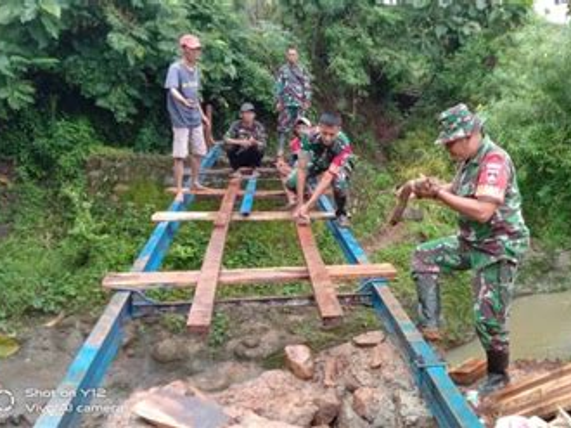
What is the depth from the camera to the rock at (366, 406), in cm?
528.9
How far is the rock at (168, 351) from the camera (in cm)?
637.5
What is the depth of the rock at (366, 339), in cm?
639.5
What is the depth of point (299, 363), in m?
6.06
